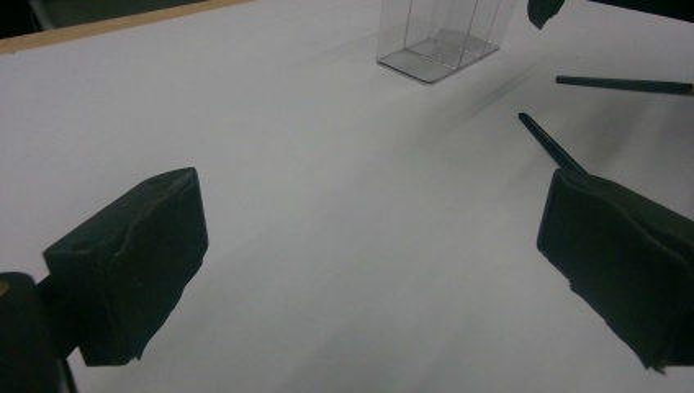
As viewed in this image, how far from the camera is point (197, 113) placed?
0.791 feet

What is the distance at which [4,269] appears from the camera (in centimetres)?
15.0

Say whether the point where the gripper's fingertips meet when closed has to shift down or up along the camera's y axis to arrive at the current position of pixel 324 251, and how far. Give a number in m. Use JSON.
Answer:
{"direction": "down", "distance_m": 0.023}

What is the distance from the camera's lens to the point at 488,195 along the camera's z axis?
19.7cm

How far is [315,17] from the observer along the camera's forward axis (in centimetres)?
38.8

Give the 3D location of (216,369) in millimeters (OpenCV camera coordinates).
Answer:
(-46, 61, 125)

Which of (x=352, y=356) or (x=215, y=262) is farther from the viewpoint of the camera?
(x=215, y=262)

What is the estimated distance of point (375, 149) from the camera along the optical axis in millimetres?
222

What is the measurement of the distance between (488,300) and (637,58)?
0.353 meters

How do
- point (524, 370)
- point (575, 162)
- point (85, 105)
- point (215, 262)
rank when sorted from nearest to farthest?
point (524, 370) < point (215, 262) < point (575, 162) < point (85, 105)

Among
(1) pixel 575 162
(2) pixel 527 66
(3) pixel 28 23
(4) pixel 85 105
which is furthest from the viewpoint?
(3) pixel 28 23

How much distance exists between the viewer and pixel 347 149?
0.221 meters

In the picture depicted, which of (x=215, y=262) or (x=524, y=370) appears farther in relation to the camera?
(x=215, y=262)

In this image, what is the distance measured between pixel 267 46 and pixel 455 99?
0.580 ft

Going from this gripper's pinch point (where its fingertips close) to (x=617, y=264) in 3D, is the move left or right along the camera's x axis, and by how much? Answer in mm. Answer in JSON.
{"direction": "right", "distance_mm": 41}

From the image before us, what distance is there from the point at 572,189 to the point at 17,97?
33.1 cm

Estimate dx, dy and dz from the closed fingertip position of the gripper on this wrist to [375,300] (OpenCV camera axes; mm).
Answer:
(2, 41, 36)

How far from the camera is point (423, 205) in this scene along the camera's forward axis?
18.9cm

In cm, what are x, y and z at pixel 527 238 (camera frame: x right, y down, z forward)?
(9.0, 2.1, 17.6)

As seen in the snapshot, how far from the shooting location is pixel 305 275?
155mm

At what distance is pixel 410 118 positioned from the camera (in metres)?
0.250

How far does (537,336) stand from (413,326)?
4.9 cm

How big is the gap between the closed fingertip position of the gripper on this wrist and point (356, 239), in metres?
0.062

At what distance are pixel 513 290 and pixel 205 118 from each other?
20.9 cm

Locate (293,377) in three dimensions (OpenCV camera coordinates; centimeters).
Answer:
(-1.9, 6.4, 12.5)

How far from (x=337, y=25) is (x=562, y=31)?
25.1cm

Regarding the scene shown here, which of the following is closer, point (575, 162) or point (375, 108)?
point (575, 162)
